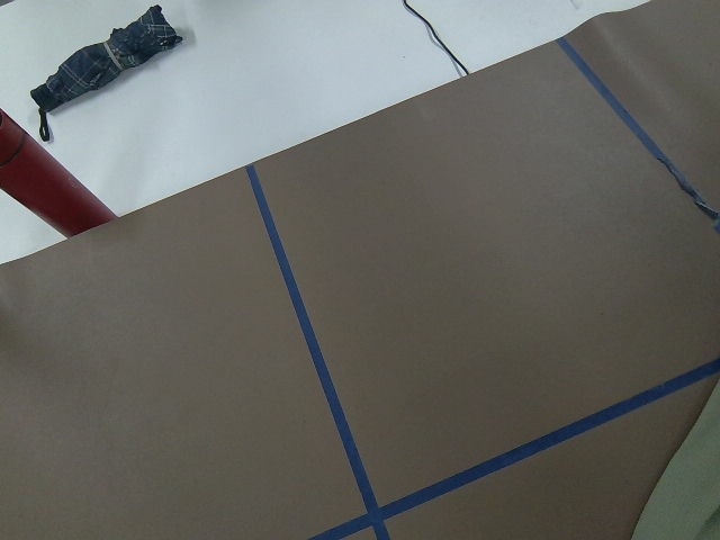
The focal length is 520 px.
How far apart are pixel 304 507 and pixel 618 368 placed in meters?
0.297

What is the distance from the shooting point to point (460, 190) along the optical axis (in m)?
0.556

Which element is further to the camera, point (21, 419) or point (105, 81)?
point (105, 81)

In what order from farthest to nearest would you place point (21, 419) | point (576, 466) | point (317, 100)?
point (317, 100)
point (21, 419)
point (576, 466)

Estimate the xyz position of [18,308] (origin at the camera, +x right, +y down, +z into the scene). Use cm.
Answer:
(-37.5, 3.9, 57.2)

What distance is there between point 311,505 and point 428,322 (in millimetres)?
193

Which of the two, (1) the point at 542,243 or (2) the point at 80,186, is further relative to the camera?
(2) the point at 80,186

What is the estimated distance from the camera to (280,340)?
0.513 meters

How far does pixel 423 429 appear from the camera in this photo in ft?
1.506

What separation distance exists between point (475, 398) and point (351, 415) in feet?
0.366

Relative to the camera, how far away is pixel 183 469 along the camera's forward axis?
47.3 cm

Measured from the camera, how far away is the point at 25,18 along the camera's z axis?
3.124 ft

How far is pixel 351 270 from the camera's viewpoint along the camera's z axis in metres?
0.535

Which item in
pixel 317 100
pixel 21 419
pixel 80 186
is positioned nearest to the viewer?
pixel 21 419

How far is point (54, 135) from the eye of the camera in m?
0.826

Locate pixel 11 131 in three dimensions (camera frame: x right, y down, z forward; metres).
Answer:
(-0.356, -0.145, 0.532)

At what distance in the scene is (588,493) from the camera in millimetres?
419

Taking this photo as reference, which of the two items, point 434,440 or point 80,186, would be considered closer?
point 434,440

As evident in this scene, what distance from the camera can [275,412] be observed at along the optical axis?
0.484m

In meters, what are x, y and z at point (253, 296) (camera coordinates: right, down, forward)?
(-0.110, 0.024, 0.537)

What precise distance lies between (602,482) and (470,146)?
0.354 meters

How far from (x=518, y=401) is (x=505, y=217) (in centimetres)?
18.6

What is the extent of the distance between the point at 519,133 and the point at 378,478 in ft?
1.277
